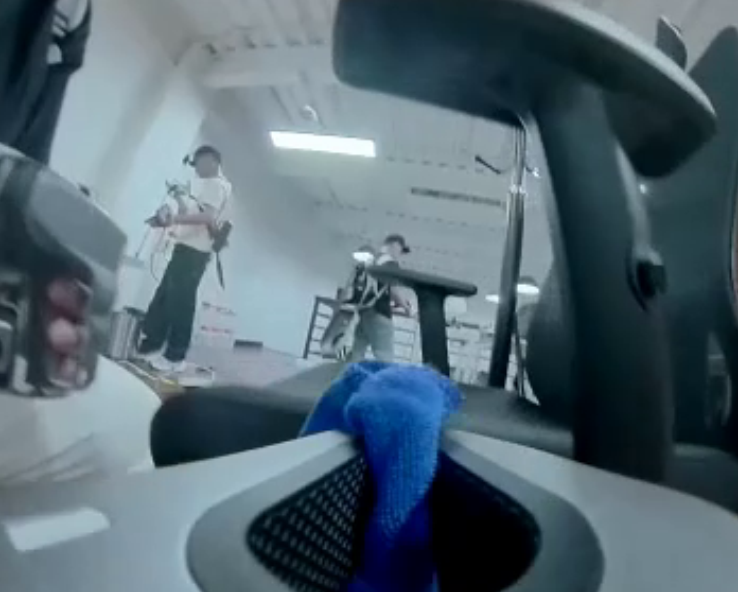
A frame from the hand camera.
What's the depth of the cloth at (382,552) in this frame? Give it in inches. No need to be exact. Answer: The distance from the camera to the cloth at (382,552) is 3in.
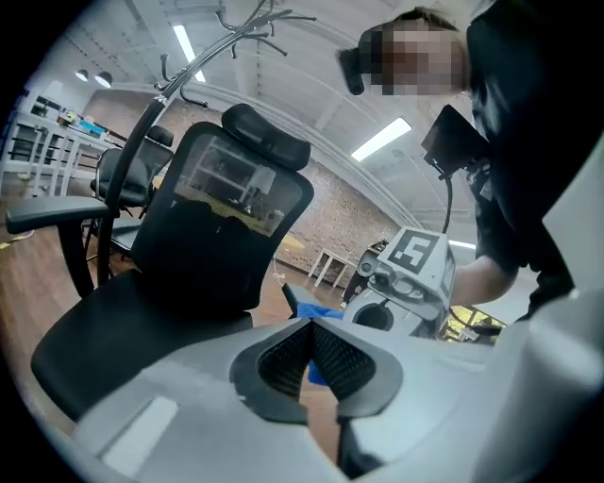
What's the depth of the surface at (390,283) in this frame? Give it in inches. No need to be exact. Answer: The distance from the camera to the surface at (390,283) is 7in.
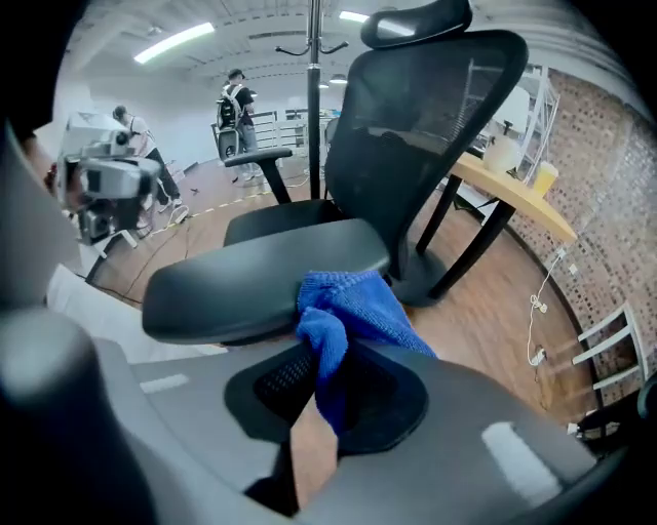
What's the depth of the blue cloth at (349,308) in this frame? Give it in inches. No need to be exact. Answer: The distance from the camera to the blue cloth at (349,308) is 4in.
